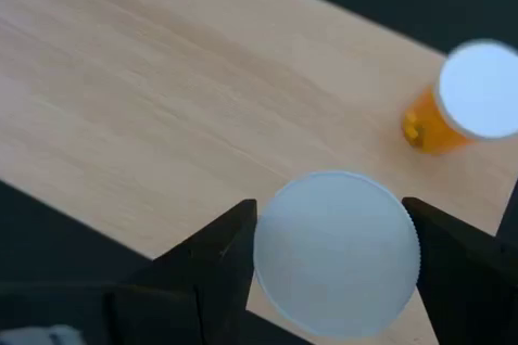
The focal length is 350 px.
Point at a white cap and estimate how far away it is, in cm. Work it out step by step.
Pixel: (337, 247)
Edge pixels: (254, 254), (418, 254)
Span in pixels = 418 − 254 = 164 px
Actual span ≈ 4.3 cm
Depth = focal length × actual span / span in pixels = 350 × 4.3 / 164 = 9.2 cm
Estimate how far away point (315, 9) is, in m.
0.234
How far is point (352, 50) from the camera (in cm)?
22.9
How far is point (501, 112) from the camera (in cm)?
15.3
